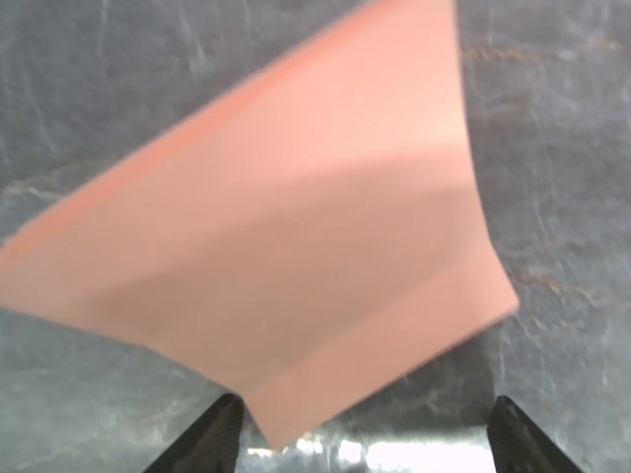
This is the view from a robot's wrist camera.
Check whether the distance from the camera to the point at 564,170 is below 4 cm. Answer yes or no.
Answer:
No.
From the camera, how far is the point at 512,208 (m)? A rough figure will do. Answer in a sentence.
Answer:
The range from the camera to the point at 512,208 is 0.08 m.
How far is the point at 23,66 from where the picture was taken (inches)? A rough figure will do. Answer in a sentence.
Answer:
In this image, the depth of the point at 23,66 is roughly 4 in.
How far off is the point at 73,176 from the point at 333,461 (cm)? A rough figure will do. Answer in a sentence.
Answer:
The straight-line distance between the point at 333,461 and the point at 73,176 is 10 cm.
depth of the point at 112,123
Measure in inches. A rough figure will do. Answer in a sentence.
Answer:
From the viewpoint of this photo, the point at 112,123 is 4 in away.
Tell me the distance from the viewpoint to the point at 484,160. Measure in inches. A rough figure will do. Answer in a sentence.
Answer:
The z-distance from the camera to the point at 484,160 is 3 in.
